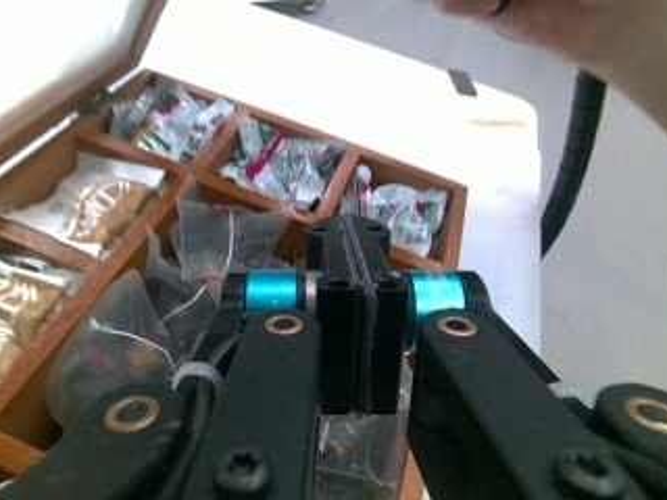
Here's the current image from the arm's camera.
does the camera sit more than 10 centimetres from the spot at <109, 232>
yes
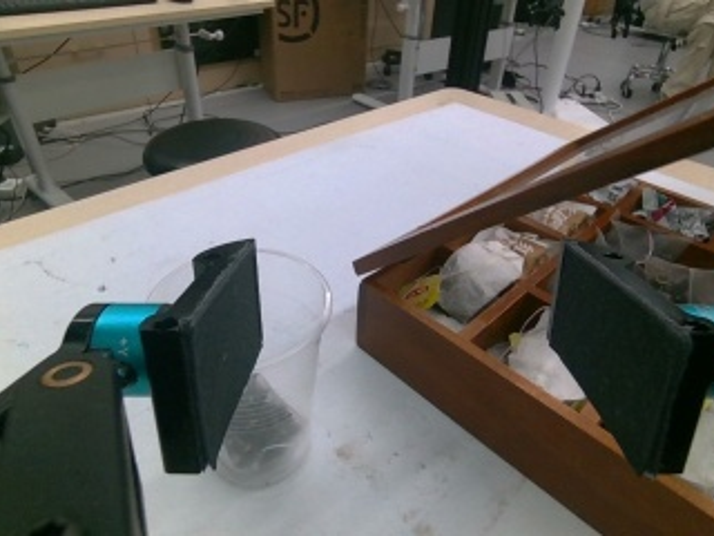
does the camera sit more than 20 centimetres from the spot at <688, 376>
no
